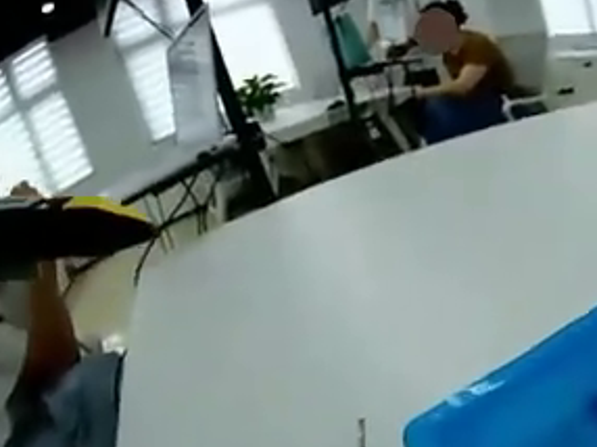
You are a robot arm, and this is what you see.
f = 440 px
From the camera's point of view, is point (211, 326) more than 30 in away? No.
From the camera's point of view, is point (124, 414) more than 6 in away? Yes.
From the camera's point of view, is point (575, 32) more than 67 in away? Yes.
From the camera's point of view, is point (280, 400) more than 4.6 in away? Yes.
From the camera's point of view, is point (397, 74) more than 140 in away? No.
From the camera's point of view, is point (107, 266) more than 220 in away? No.
